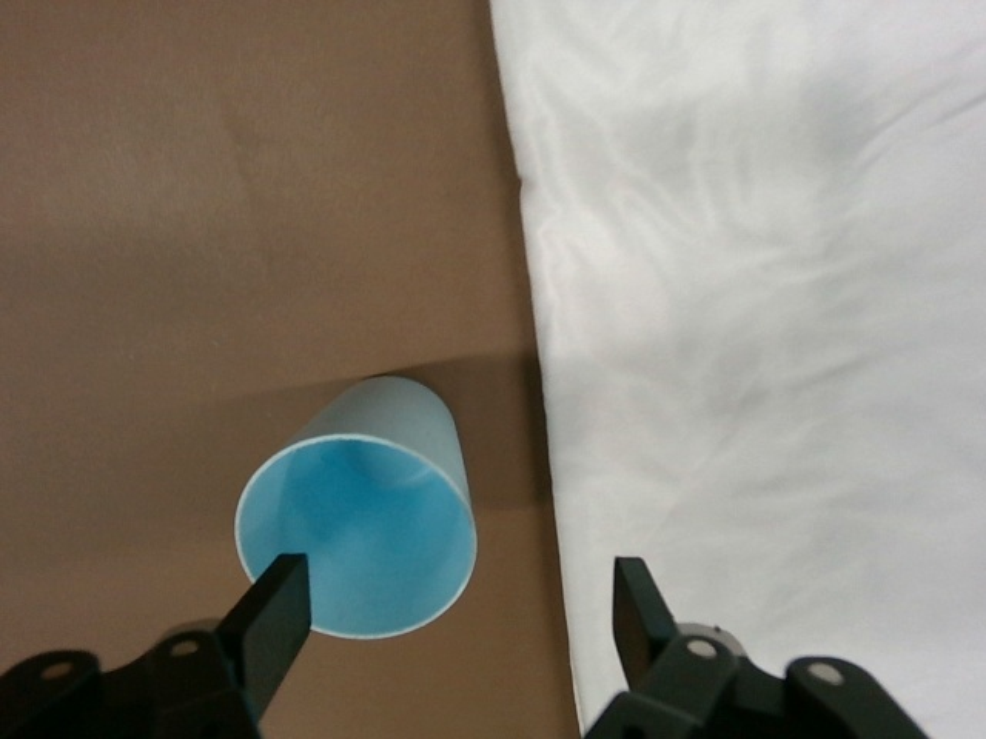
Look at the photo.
Query: Please estimate the fingertips' distance from the blue cup. [centimetres]
Result: 9.7 cm
Query: Compute the distance along the gripper's forward axis from the finger tips to the cloth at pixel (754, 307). [centimetres]
Result: 8.6 cm
Query: does the tool need to go right to center on the cloth
Result: yep
Query: In the picture from the camera on the wrist, what's the up/down difference between the cloth and the gripper's direction line (centimetres)?
Result: 8.3 cm up
